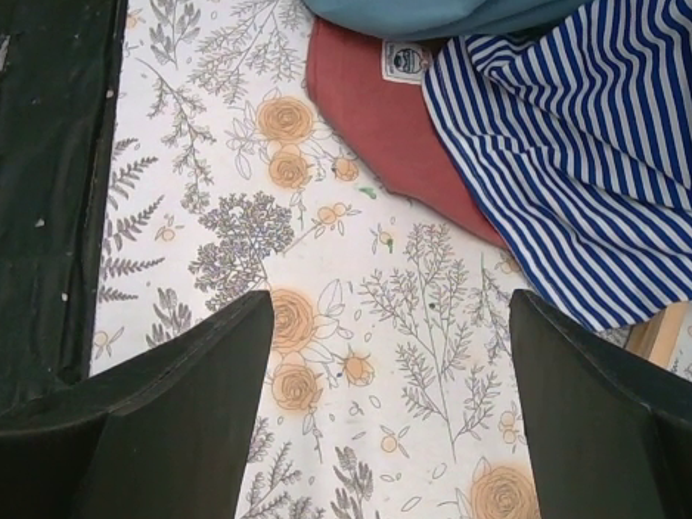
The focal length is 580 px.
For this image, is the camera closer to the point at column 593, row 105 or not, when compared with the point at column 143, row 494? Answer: No.
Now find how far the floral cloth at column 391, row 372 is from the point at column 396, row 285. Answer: About 5.7 centimeters.
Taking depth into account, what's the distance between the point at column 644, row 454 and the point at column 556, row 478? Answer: About 4.2 centimeters.
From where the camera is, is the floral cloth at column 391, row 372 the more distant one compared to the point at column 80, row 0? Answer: No.
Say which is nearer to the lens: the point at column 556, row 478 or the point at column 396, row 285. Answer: The point at column 556, row 478.
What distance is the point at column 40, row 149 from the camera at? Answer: About 38.7 centimeters.
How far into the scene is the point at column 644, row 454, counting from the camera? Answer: About 6.8 centimeters.
